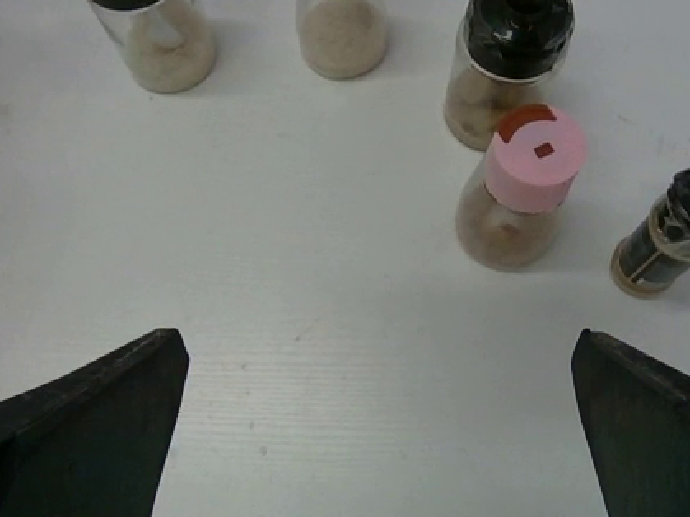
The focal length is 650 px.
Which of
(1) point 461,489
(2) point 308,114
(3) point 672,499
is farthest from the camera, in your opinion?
(2) point 308,114

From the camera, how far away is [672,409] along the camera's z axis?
0.313 ft

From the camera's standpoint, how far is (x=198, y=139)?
44.3 cm

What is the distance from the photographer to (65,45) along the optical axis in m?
0.474

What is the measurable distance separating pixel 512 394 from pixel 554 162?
143 millimetres

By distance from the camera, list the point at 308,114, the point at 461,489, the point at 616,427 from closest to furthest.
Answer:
the point at 616,427 < the point at 461,489 < the point at 308,114

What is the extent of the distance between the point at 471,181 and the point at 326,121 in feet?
0.398

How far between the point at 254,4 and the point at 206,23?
0.054 m

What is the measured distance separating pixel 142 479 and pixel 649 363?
97mm

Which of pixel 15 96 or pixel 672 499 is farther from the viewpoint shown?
pixel 15 96

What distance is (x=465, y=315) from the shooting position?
1.289 ft

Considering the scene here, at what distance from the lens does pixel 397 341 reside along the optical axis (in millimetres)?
390

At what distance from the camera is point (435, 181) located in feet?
1.389

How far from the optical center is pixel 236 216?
422 mm

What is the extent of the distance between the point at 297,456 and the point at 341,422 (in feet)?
0.103

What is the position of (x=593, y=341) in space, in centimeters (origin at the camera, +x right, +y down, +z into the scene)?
(5.2, 1.7, 13.4)

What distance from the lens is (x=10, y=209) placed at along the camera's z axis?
43.3cm

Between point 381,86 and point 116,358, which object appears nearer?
point 116,358

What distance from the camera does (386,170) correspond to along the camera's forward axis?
0.428m

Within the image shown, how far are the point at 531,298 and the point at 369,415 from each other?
121mm

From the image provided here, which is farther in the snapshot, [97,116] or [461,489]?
[97,116]

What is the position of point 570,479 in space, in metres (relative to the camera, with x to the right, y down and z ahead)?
(0.127, 0.125, 0.359)

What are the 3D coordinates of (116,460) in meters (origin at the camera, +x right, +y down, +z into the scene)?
(-0.039, 0.035, 0.114)
